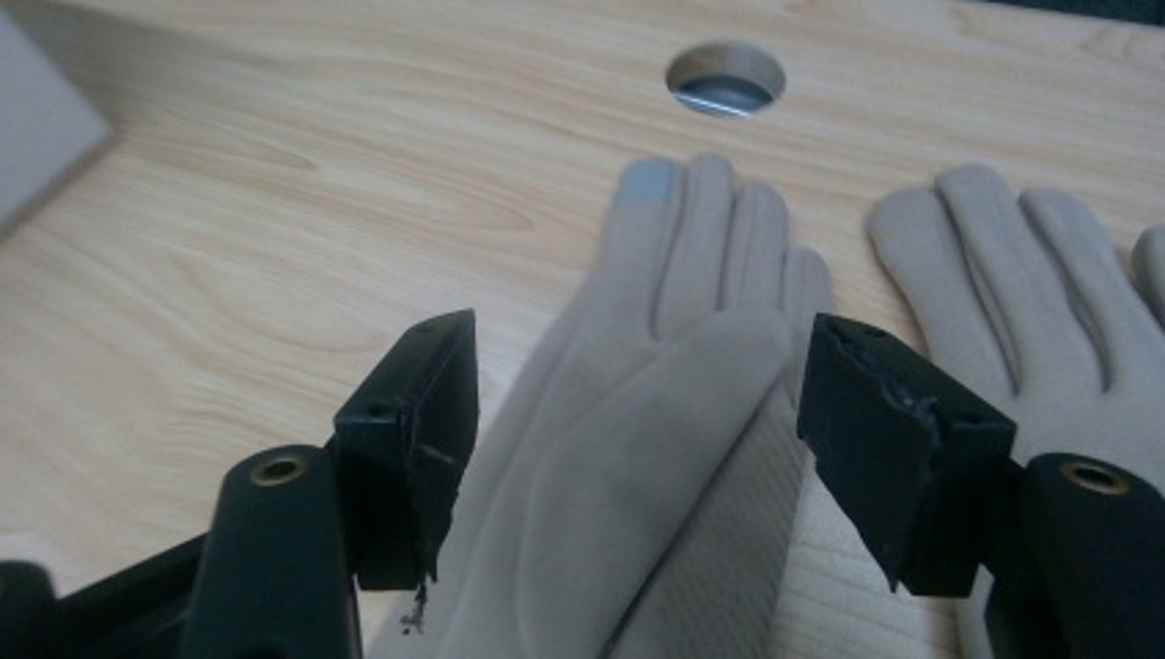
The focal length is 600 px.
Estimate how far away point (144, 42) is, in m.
0.297
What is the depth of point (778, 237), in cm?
19.9
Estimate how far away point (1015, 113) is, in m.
0.229
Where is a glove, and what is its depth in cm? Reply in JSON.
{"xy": [616, 542], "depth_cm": 14.4}
